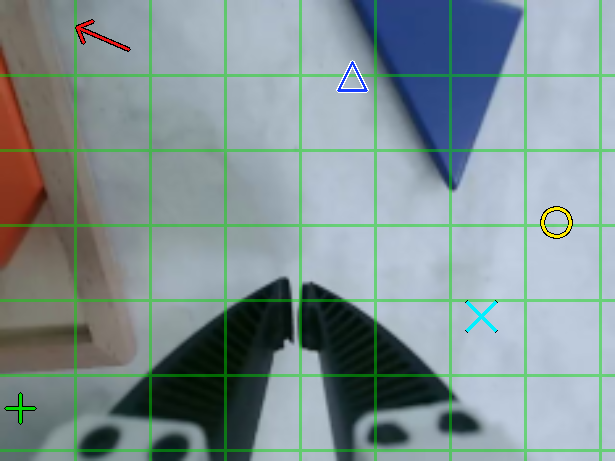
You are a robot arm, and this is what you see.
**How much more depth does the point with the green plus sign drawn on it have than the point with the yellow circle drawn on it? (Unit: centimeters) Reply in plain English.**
About 2.6 centimetres.

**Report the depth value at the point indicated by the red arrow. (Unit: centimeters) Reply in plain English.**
Somewhere near 11.3 centimetres.

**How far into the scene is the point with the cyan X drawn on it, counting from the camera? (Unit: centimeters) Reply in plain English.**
Somewhere near 14.2 centimetres.

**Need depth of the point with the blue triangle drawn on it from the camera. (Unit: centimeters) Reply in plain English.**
It's roughly 11.7 centimetres from the lens.

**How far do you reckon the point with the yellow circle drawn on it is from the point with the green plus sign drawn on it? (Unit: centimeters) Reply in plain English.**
Close to 19.4 centimetres.

